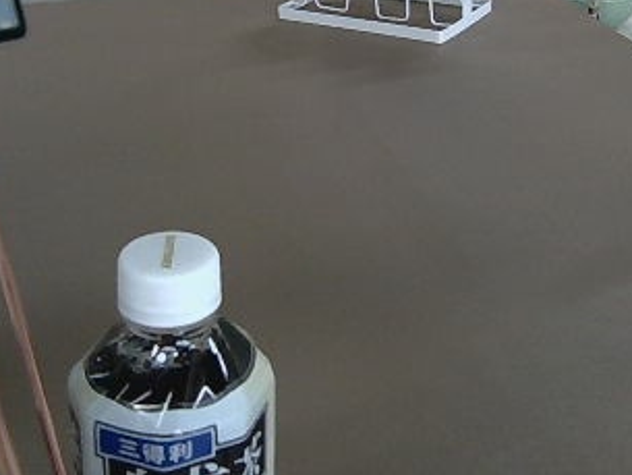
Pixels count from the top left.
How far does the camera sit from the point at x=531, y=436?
0.512 metres
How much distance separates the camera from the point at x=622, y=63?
0.942 metres
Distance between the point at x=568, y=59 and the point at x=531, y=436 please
0.554 metres
